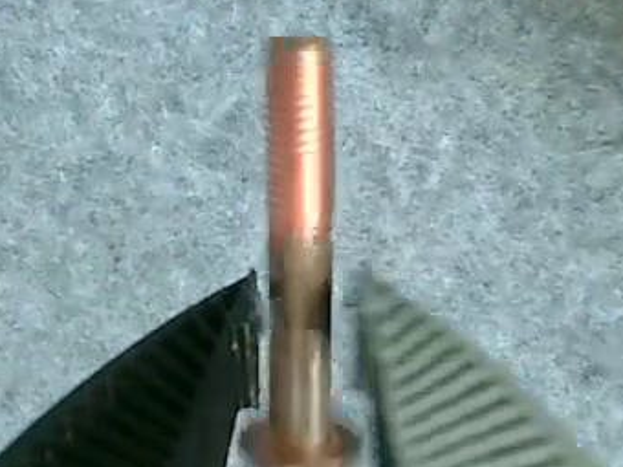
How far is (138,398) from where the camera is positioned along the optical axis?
4.16 inches

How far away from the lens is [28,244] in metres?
0.194

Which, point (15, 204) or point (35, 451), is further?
point (15, 204)

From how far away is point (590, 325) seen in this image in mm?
194

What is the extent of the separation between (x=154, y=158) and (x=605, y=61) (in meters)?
0.096

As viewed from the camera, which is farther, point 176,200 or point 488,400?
point 176,200

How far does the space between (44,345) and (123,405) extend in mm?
114

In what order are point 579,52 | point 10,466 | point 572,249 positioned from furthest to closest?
point 572,249, point 579,52, point 10,466

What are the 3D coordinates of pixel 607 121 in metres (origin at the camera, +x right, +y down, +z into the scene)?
(0.060, -0.023, 0.170)

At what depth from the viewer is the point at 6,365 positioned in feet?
0.696

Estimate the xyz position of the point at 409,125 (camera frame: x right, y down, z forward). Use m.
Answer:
(0.021, -0.023, 0.173)

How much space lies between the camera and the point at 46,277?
19.8 cm

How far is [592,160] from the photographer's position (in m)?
0.175

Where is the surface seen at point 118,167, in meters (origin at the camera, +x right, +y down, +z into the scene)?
(-0.043, -0.015, 0.182)

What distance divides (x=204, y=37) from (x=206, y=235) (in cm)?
4.7

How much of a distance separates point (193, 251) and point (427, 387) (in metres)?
0.097

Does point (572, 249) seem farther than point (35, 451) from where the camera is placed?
Yes

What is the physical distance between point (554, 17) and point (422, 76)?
2.7 centimetres

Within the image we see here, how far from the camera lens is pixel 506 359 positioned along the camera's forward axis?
201 mm

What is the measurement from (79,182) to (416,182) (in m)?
0.075

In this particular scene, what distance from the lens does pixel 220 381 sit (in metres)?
0.118

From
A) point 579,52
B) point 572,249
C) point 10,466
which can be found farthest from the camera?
point 572,249

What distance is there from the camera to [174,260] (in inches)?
7.61
